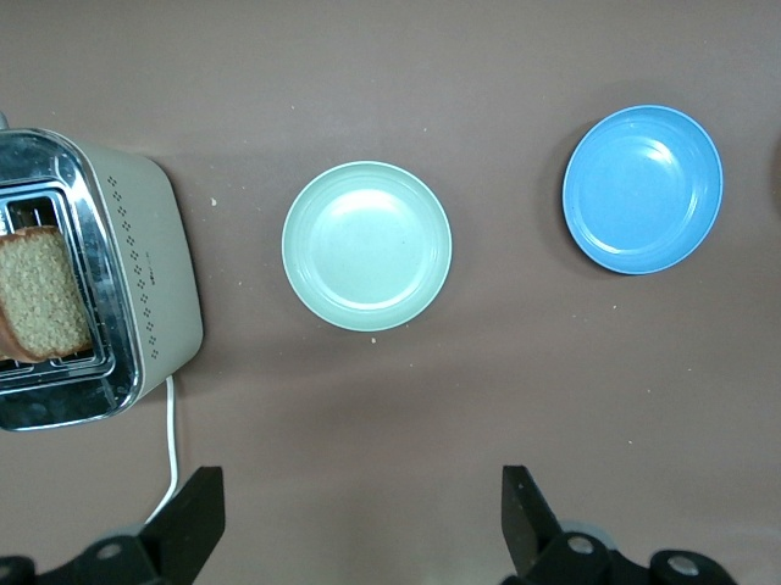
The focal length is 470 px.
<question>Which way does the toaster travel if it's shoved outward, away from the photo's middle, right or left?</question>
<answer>left</answer>
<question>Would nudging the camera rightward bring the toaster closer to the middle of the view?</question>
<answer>no</answer>
